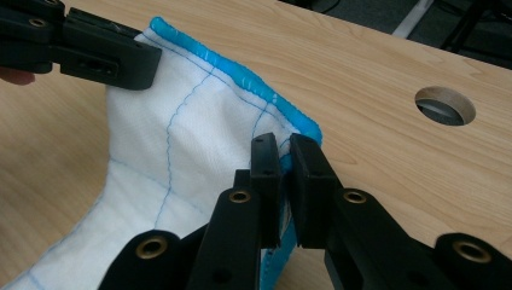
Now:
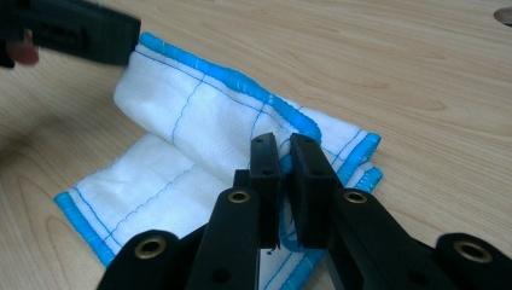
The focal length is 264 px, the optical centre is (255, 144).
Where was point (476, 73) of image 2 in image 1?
[384, 189]
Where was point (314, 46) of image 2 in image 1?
hidden
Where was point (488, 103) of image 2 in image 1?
hidden
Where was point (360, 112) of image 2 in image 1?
hidden
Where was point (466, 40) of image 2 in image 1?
[383, 135]
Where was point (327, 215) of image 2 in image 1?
on the gripper
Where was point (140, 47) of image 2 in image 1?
moved
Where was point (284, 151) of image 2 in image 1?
moved
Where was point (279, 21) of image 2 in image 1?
hidden
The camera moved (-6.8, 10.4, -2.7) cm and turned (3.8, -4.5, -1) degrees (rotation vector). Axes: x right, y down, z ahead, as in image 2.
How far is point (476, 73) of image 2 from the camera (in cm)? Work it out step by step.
Match in image 1: (384, 189)
Lens distortion: small
Corrected for the turn = (384, 189) rotated by (-3.8, 4.5, 1) degrees = (412, 212)
Disparity in y = 212 - 73 = 139 px
Pixels from centre = 212 - 144 = 68 px
Depth = (focal length * move down - pixels from centre * move ahead) / disparity = (264 * 10.4 - 68 * (-2.7)) / 139 = (2745.6 - (-183.6)) / 139 = 2929.2 / 139 = 21.1 cm
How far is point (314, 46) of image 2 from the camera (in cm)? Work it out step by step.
Match in image 1: hidden, so can't triangulate
Depth by eye ~ 25.4 cm
